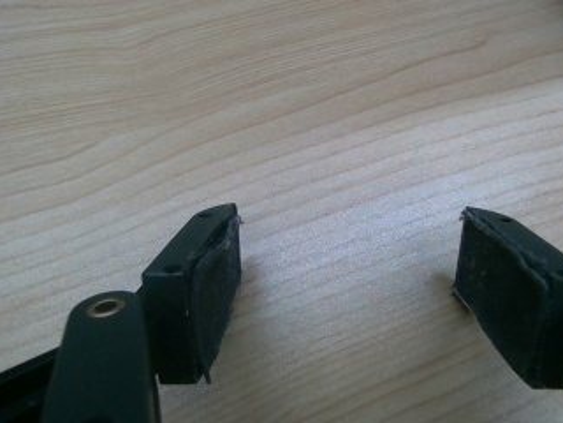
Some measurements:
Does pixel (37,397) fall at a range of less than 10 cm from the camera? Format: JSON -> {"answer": true}
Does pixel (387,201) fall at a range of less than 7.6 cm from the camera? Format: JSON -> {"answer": false}
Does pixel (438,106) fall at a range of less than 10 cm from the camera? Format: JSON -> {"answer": false}
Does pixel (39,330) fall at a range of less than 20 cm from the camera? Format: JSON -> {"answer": true}
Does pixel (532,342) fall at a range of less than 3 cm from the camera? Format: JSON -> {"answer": false}
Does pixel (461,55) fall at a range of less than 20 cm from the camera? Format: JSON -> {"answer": true}
